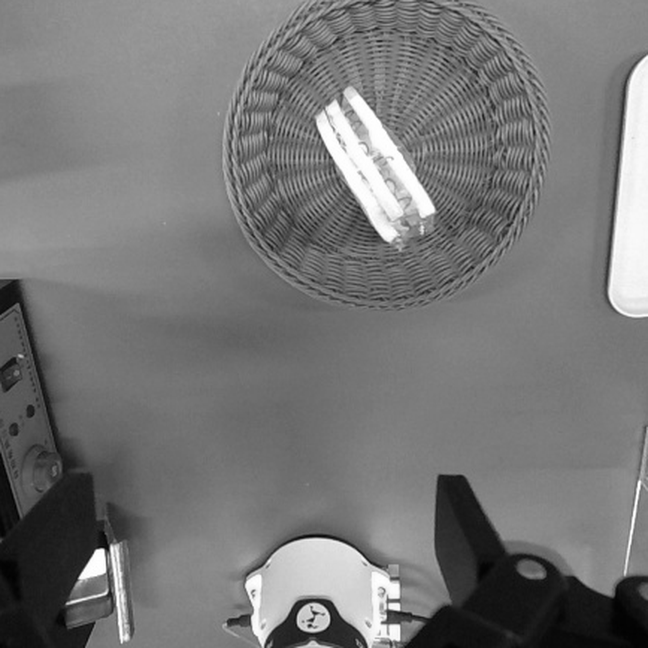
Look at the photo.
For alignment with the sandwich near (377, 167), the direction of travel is right.
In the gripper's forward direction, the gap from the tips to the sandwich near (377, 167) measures 34.2 centimeters.
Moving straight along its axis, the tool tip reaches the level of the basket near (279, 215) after 42.6 centimeters.
